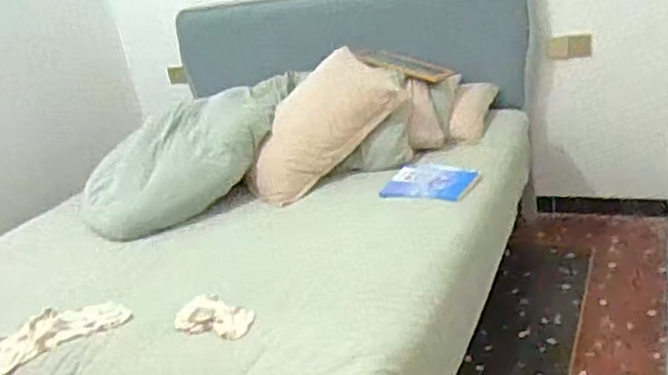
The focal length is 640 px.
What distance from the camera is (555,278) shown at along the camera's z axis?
7.432 feet

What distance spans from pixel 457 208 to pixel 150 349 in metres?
0.948

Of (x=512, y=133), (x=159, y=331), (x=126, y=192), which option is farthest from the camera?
(x=512, y=133)

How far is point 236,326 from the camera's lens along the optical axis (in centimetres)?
149.8

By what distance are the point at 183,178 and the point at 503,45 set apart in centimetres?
134.1

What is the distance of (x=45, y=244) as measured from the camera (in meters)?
1.914

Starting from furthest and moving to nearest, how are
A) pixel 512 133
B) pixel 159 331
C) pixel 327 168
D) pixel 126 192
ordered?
pixel 512 133, pixel 327 168, pixel 126 192, pixel 159 331

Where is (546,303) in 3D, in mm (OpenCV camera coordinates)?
(717, 392, 2179)

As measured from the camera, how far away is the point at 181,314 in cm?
153.2

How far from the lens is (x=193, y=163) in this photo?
2.151 m

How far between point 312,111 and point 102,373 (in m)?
1.146

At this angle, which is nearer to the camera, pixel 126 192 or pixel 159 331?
pixel 159 331

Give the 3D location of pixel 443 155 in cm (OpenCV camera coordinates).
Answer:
(38.3, -11.1, 225.5)

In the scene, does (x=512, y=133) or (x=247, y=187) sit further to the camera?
(x=512, y=133)

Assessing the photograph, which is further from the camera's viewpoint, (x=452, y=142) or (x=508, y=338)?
(x=452, y=142)

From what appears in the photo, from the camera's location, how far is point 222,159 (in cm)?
217.4

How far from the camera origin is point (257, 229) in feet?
6.888

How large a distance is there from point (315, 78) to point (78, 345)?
1.183 metres

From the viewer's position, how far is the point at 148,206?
2.036 meters

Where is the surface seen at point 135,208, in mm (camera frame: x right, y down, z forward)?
(-619, 66, 2009)

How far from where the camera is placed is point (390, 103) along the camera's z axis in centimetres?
226.0

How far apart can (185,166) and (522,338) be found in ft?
4.054

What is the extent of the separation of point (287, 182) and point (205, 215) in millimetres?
301
